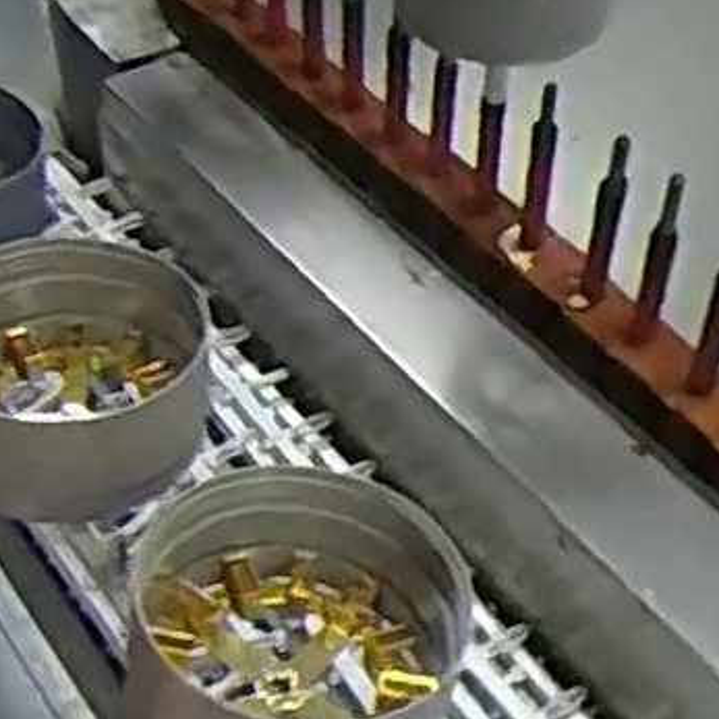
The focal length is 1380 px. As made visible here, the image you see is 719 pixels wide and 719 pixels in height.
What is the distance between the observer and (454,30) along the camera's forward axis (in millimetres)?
822

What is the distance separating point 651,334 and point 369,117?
28.0cm

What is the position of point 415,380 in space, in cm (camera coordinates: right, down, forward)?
(4.1, 1.5, 100.1)

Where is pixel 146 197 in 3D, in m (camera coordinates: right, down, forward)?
(-0.180, -0.136, 1.160)

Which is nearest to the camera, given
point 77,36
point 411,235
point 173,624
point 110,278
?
point 173,624

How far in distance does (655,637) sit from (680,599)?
0.039 m

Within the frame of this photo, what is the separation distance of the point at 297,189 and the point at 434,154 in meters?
0.135

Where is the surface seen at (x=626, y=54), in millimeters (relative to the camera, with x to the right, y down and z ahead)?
(291, -331, 1504)

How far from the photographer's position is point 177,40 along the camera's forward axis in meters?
1.177

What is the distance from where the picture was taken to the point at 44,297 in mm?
713

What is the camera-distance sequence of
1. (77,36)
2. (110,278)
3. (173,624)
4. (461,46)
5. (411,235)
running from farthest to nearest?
(77,36)
(411,235)
(461,46)
(110,278)
(173,624)

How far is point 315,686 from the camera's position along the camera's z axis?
0.594 meters

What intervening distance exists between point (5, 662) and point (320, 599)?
0.339 meters

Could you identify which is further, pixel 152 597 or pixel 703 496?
pixel 703 496

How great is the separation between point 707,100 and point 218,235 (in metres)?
0.623

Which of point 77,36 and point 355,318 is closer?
point 355,318

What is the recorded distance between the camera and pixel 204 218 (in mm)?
1156

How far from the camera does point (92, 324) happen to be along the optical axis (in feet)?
2.387

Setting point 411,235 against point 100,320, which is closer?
point 100,320

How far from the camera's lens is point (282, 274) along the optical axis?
3.363 ft

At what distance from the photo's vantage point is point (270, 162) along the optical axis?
3.594 ft

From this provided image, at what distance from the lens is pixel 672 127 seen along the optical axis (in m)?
1.509

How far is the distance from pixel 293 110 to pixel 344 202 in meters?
0.083
